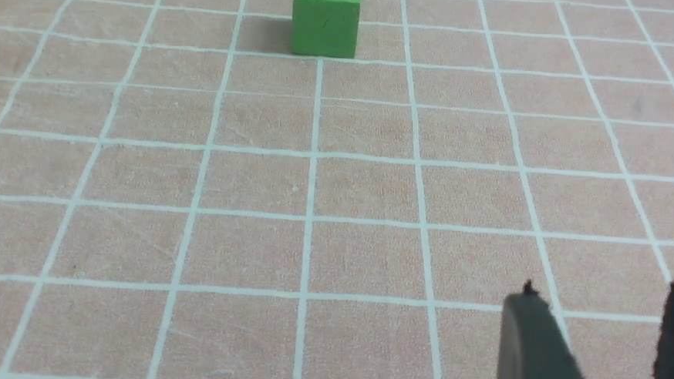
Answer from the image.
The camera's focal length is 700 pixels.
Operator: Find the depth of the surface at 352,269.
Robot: Roughly 27.7 centimetres from the viewpoint.
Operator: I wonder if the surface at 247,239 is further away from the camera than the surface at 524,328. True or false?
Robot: True
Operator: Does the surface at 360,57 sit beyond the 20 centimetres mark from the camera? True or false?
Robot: True
